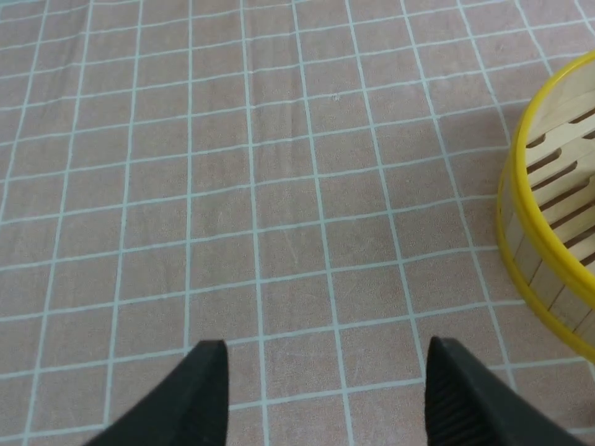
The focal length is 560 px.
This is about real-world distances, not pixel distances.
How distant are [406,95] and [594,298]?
226mm

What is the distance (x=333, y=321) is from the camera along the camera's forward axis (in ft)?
1.168

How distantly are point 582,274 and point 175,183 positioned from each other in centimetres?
28.5

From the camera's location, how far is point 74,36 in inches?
20.93

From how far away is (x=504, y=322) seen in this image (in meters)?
0.341

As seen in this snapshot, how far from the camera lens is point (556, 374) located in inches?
12.66

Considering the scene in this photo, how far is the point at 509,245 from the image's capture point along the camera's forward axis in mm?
343

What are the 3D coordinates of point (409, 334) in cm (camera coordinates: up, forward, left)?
(-6.9, 34.5, -7.0)

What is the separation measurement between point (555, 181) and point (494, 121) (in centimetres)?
8.5

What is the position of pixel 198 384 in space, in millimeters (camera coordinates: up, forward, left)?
(-27, 92, 16)

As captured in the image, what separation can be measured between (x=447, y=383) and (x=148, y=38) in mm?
491

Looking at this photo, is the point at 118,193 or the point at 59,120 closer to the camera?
the point at 118,193

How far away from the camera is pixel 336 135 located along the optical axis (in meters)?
0.435

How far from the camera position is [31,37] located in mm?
538

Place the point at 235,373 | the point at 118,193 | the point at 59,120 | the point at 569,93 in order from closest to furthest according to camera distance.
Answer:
1. the point at 235,373
2. the point at 569,93
3. the point at 118,193
4. the point at 59,120

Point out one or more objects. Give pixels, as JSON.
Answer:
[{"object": "basket", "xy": [535, 205]}]

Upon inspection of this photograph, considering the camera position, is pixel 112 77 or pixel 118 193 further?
pixel 112 77

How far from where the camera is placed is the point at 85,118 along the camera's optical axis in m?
0.475
